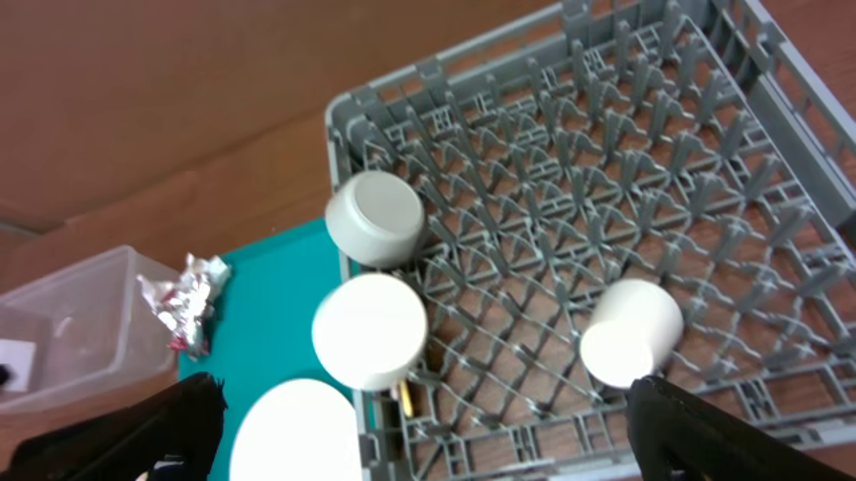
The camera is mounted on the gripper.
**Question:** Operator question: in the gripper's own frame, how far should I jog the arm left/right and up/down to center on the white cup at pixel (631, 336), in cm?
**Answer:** right 16.1, down 13.9

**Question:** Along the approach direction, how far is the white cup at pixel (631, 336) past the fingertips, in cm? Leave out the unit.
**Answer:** 20.5

